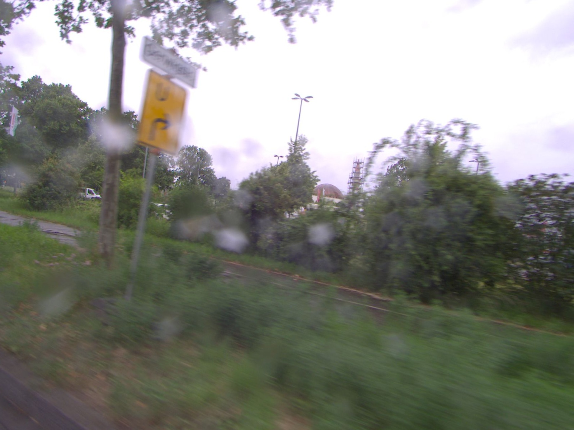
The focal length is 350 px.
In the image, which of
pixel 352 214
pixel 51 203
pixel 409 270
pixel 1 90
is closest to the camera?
pixel 409 270

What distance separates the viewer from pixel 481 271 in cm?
862

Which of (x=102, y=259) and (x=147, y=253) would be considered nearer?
(x=102, y=259)

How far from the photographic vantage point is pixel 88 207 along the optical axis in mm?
18030

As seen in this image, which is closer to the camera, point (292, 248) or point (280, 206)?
point (292, 248)

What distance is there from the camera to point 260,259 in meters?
11.5

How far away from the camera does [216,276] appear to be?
6540mm

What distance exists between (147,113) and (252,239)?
32.2ft

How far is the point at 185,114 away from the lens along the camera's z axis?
155 inches

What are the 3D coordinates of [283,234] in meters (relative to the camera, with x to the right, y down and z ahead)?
(-0.14, 0.65, 12.27)

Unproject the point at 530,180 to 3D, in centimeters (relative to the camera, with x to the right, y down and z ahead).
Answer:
(565, -76, 849)

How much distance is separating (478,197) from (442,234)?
1.04 metres

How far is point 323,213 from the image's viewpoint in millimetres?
11536

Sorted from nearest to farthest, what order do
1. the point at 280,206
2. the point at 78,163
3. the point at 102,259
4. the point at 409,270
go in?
1. the point at 102,259
2. the point at 409,270
3. the point at 280,206
4. the point at 78,163

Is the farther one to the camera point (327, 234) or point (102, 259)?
point (327, 234)

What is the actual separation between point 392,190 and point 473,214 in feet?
7.34

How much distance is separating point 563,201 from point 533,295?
2.61 meters

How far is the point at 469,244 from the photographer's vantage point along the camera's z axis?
792 centimetres

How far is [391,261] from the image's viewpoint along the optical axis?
366 inches

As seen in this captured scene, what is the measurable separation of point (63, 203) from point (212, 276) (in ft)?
59.4

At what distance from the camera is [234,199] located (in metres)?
12.3

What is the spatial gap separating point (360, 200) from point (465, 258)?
3.82 meters

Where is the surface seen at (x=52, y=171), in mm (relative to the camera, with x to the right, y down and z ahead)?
(-14360, -2557, 21129)
